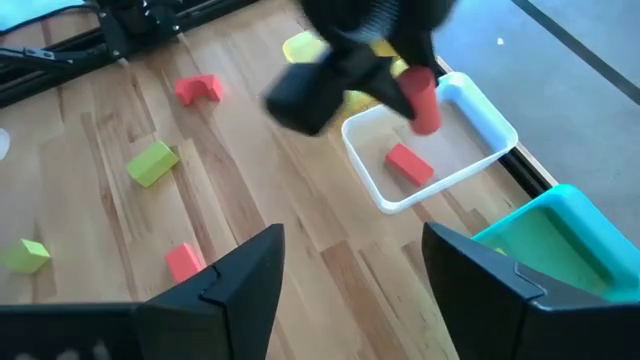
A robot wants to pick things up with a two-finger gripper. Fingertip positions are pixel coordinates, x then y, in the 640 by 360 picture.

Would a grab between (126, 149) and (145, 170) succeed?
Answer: No

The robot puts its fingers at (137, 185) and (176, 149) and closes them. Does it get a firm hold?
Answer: Yes

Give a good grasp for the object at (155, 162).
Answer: [[133, 187], [177, 146]]

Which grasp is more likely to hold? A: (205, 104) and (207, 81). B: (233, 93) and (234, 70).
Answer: A

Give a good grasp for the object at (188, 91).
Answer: [[206, 106], [219, 75]]

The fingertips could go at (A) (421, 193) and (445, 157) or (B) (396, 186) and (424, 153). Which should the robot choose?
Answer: B

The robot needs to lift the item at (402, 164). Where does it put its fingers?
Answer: [[393, 182], [420, 151]]

